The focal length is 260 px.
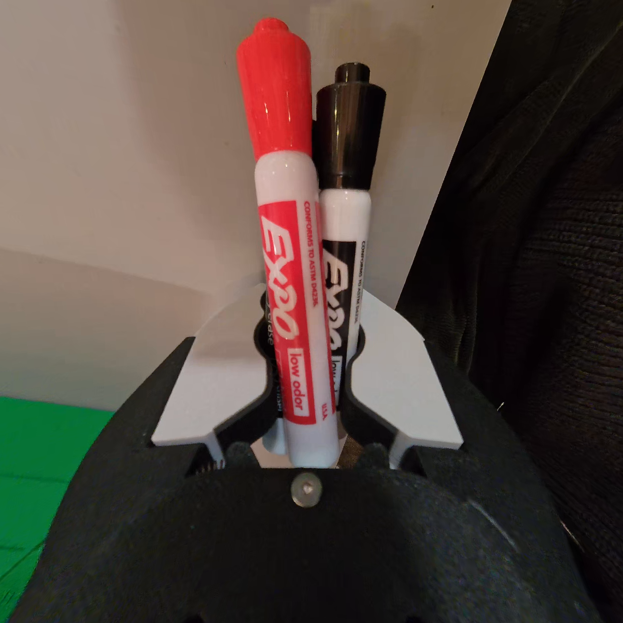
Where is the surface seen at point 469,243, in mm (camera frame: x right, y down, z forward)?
(124, -54, 206)

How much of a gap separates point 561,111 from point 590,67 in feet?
0.085

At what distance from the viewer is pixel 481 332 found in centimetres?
21.5

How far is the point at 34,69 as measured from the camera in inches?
4.31

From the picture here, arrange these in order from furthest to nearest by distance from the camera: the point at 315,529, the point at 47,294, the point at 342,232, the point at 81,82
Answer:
1. the point at 47,294
2. the point at 81,82
3. the point at 342,232
4. the point at 315,529

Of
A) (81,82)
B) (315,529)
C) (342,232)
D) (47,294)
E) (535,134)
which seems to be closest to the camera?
(315,529)

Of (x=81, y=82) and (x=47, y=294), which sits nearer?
(x=81, y=82)

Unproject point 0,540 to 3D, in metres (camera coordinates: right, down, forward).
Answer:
(-0.106, 0.078, 0.089)

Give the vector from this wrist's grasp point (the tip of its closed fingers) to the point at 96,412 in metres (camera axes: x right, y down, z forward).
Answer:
(-0.127, 0.069, 0.012)

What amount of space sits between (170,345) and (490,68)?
272 millimetres

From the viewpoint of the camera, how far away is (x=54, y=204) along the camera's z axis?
0.126 m

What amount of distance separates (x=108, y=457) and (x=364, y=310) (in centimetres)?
9.1

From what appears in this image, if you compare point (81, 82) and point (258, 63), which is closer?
point (258, 63)

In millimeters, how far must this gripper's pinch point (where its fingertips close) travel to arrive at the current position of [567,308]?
156

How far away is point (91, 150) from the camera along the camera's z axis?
120 millimetres

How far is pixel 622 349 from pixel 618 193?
3.33 inches

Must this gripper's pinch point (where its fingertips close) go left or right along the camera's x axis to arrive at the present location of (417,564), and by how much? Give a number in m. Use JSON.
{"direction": "right", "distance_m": 0.018}

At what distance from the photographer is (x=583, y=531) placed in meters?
0.156

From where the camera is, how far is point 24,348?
14.7cm

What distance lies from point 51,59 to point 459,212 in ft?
0.822

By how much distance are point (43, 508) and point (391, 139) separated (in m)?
0.215

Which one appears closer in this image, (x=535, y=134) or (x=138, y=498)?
(x=138, y=498)

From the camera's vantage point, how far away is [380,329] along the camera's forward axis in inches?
3.88

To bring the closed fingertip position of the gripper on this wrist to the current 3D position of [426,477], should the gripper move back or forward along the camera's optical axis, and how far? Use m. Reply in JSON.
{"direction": "back", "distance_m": 0.089}

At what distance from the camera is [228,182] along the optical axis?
0.418 feet

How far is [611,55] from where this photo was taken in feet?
0.528

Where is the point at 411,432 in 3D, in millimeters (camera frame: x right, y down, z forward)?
(24, 30, 64)
